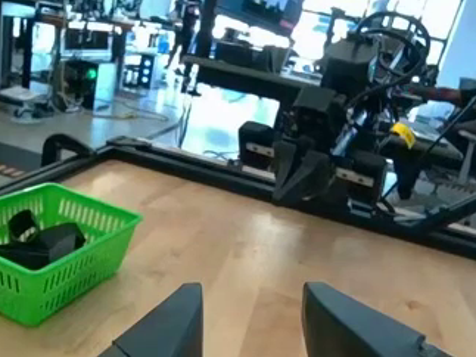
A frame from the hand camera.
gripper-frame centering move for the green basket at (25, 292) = Left 0.15m, down 0.11m.
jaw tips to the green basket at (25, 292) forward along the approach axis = 0.23m.
